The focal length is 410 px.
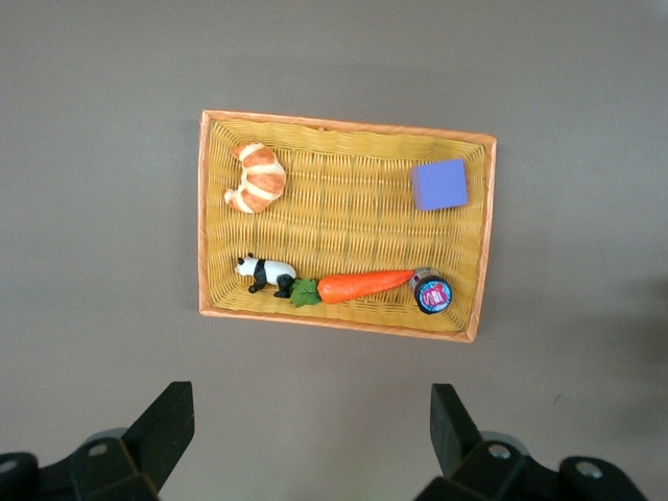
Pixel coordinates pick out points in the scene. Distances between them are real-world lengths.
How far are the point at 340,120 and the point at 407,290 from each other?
0.265 meters

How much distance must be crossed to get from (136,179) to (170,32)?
0.220 metres

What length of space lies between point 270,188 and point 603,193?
48.9 cm

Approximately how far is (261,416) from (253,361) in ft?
0.312

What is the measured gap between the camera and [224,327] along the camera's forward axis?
0.641 metres

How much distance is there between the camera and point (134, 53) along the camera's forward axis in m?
0.592

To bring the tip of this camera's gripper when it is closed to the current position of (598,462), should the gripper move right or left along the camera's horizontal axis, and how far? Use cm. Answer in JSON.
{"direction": "right", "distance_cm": 7.4}

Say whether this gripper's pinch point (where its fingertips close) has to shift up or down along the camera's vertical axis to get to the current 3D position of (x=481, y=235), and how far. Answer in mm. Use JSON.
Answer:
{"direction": "up", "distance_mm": 89}

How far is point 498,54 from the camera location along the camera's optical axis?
575 mm

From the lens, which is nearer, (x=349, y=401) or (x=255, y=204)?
(x=255, y=204)

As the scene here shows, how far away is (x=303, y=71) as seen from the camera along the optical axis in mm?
588

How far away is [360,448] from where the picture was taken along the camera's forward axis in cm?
66.0

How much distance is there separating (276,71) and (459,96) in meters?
0.270

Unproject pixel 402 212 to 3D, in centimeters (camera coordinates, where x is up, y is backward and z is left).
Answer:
(6.4, -60.5, -9.7)

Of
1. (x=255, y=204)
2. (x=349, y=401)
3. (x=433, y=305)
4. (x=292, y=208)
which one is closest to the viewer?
(x=433, y=305)

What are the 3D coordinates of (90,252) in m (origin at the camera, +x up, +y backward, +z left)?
(0.005, -0.633, 0.389)

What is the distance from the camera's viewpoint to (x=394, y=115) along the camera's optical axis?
1.941 feet

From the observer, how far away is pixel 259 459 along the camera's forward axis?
66.8 centimetres

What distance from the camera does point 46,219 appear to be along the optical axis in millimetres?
628

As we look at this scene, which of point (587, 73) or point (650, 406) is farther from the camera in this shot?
point (650, 406)

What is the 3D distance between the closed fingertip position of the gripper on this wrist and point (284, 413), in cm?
53.5

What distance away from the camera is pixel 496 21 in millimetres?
570

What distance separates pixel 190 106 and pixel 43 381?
0.510m

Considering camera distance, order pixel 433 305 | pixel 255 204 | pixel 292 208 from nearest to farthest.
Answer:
1. pixel 433 305
2. pixel 255 204
3. pixel 292 208

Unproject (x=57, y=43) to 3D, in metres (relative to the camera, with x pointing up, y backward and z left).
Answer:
(0.313, -0.594, 0.413)

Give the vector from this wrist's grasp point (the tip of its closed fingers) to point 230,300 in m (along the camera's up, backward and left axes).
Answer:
(-0.004, -0.434, 0.148)

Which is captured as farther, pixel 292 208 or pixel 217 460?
pixel 217 460
